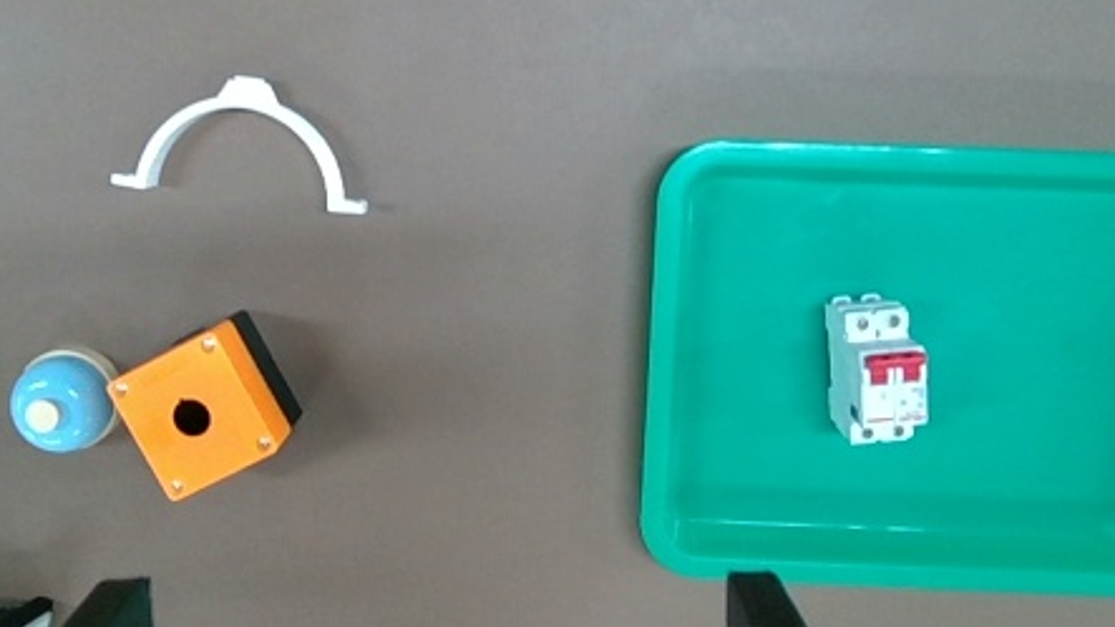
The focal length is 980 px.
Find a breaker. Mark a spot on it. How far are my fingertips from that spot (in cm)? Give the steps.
Where the fingertips would meet: pixel (440, 593), depth ≈ 16.4 cm
Breaker: pixel (877, 361), depth ≈ 51.9 cm
Forward = object depth - fingertip depth = 51.9 - 16.4 = 35.5 cm
Right of the fingertips ≈ 21.0 cm
Down from the fingertips ≈ 0.6 cm
Distance = sqrt(forward^2 + right^2 + down^2) = sqrt(35.5^2 + 21.0^2 + 0.6^2) = 41.3 cm
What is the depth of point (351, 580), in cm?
62.4
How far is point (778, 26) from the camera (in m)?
0.562
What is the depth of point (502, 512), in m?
0.613
